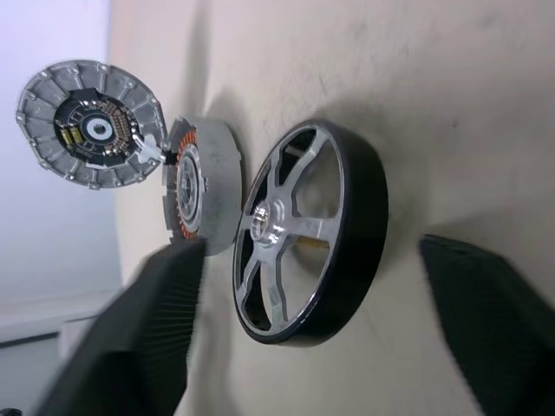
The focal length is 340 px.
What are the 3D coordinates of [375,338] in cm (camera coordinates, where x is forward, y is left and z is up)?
(12.1, -3.6, -4.6)

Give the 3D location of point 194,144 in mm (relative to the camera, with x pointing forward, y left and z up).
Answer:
(219, 50, 41)

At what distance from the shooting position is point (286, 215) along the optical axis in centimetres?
12.6

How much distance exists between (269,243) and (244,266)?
0.024m

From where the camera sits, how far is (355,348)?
131mm

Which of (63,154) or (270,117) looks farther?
(63,154)

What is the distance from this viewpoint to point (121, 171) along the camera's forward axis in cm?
25.8

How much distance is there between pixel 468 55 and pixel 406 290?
7.0cm

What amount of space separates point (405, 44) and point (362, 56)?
1.9 cm

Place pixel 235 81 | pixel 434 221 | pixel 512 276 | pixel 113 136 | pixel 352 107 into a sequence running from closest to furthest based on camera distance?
1. pixel 512 276
2. pixel 434 221
3. pixel 352 107
4. pixel 235 81
5. pixel 113 136

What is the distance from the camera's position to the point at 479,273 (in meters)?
0.071

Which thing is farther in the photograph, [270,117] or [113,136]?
[113,136]

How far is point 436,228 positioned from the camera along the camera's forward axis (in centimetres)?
9.9

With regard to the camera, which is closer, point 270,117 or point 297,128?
point 297,128

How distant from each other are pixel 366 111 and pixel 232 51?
0.128m

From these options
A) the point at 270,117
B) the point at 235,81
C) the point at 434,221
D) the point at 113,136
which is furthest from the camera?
the point at 113,136

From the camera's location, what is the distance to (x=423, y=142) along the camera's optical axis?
0.103 metres

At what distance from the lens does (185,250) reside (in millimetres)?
90

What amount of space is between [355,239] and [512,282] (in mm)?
37

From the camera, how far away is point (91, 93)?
22.2cm

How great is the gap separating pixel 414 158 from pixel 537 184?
0.033 m

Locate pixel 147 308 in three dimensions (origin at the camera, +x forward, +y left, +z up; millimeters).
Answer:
(68, 25, -20)

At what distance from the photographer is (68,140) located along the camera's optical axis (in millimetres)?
235
